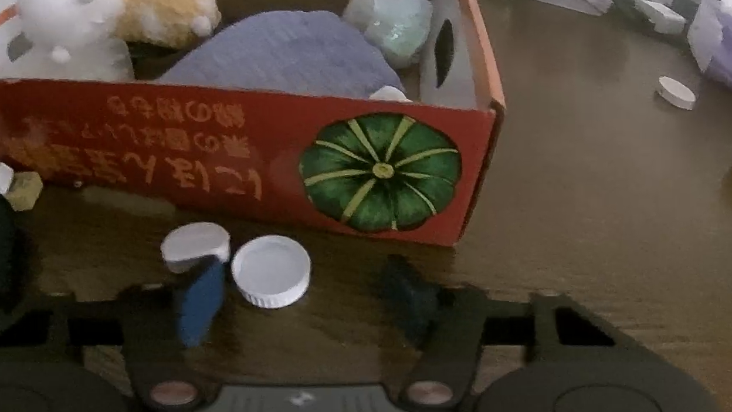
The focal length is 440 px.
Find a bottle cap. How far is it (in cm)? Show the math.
Location: (271, 266)
Edges: (231, 271), (309, 271)
Size in the image = 309 − 231 = 78 px
Real size ≈ 3.0 cm
Distance from the camera = focal length × real size ÷ size in the image = 440 × 3.0 ÷ 78 = 16.9 cm
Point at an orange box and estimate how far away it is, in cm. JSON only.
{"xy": [346, 165], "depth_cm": 15.9}
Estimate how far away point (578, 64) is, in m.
0.316
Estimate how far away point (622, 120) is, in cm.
25.3
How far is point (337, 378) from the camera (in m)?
0.139
